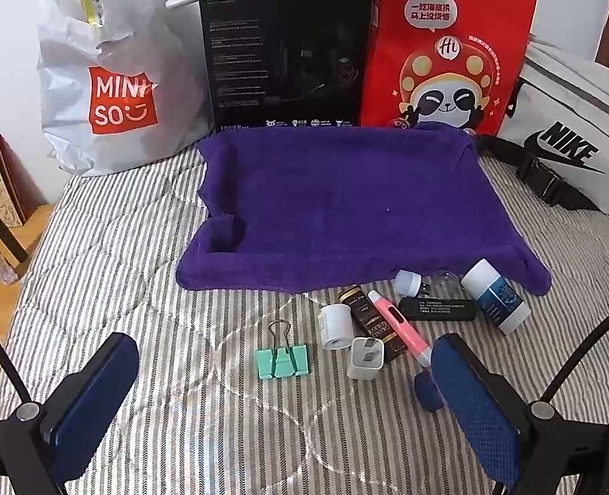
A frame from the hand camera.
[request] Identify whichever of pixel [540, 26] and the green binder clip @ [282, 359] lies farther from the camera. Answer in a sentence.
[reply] From the camera's viewpoint, the farther of pixel [540, 26] and the green binder clip @ [282, 359] is pixel [540, 26].
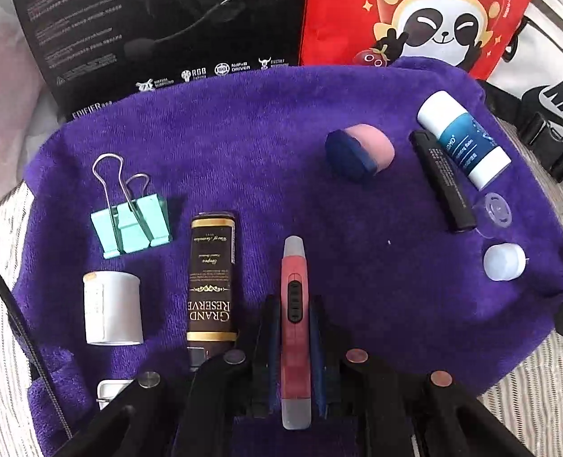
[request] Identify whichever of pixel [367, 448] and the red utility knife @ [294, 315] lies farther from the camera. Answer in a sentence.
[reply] From the camera's viewpoint, the farther of pixel [367, 448] and the red utility knife @ [294, 315] is the red utility knife @ [294, 315].
